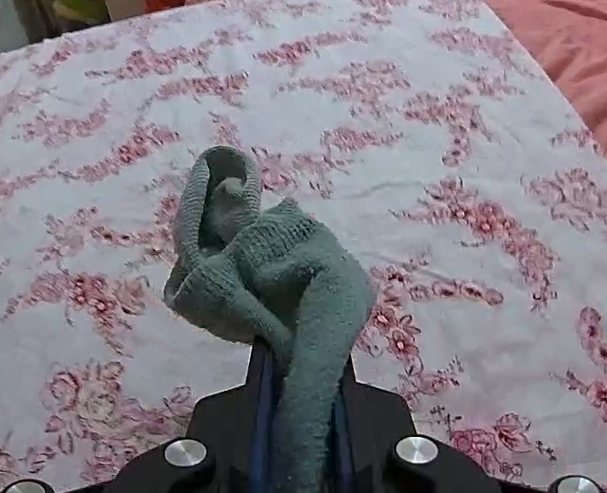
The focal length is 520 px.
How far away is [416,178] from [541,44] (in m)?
0.72

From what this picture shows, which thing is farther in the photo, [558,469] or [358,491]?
[558,469]

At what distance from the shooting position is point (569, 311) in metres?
0.17

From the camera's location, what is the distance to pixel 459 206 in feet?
0.69

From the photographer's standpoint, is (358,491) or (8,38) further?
(8,38)

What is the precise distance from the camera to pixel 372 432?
0.08 meters

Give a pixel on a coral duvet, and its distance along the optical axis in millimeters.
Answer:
(601, 9), 857 millimeters

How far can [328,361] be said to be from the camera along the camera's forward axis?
99 millimetres

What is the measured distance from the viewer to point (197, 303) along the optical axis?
11.5 cm

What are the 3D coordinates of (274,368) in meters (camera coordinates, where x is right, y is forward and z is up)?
(-0.006, 0.103, -0.024)

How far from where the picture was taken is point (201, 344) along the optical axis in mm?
180

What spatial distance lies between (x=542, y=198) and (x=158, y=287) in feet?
0.53

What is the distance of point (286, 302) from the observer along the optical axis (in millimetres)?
112

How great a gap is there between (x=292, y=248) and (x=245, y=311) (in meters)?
0.02

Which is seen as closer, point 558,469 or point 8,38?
point 558,469

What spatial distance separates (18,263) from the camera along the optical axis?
0.710 ft

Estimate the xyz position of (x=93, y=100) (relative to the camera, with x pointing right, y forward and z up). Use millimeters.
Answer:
(-133, 305, 91)

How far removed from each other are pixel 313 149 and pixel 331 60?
0.282 feet
